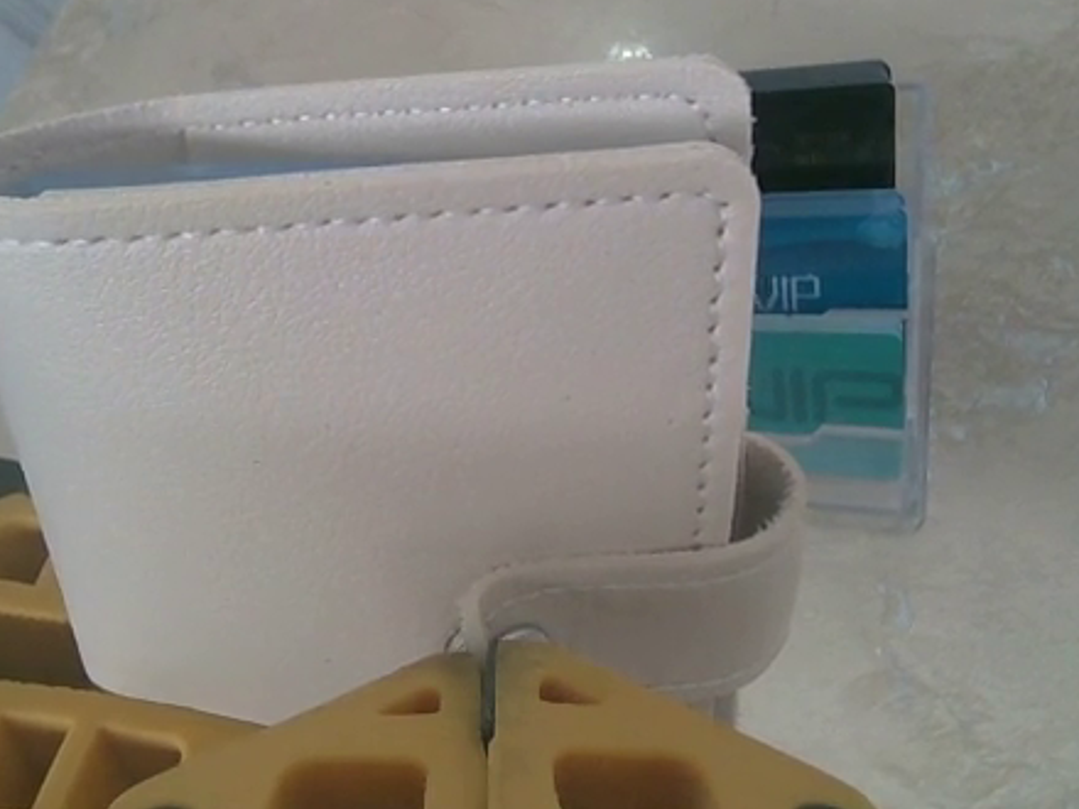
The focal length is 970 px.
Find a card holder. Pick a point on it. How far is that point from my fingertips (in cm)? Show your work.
Where the fingertips would meet: pixel (496, 695), depth ~ 9.4 cm
Card holder: pixel (373, 378), depth ~ 8.2 cm
Forward = object depth - fingertip depth = 8.2 - 9.4 = -1.2 cm
Right of the fingertips ~ -1.0 cm
Down from the fingertips ~ -3.1 cm
Total distance = sqrt(forward**2 + right**2 + down**2) = sqrt((-1.2)**2 + (-1.0)**2 + (-3.1)**2) = 3.5 cm
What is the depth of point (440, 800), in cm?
6.5
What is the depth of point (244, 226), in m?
0.076
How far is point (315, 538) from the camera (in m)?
0.092
